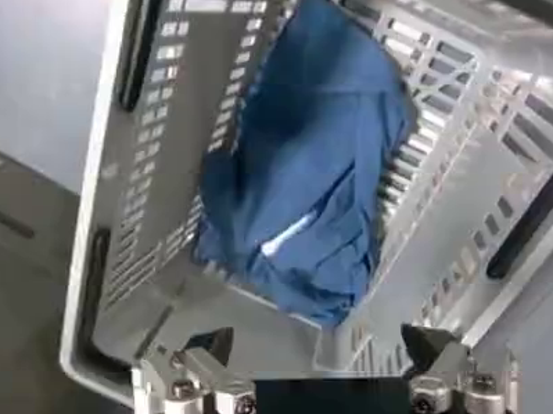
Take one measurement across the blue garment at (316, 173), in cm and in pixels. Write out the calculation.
Actual size ≈ 27.3 cm
Endpoints: (250, 283), (387, 57)
Apparent size = √((387 - 250)² + (283 - 57)²) = 264 px
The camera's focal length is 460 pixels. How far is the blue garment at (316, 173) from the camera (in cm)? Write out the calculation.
Depth = focal length × actual size / apparent size = 460 × 27.3 / 264 = 47.6 cm
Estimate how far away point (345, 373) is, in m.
0.493
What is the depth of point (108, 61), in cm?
25.5
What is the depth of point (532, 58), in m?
0.319
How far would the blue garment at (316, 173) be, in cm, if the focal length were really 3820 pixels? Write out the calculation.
Depth = focal length × actual size / apparent size = 3820 × 27.3 / 264 = 395.0 cm
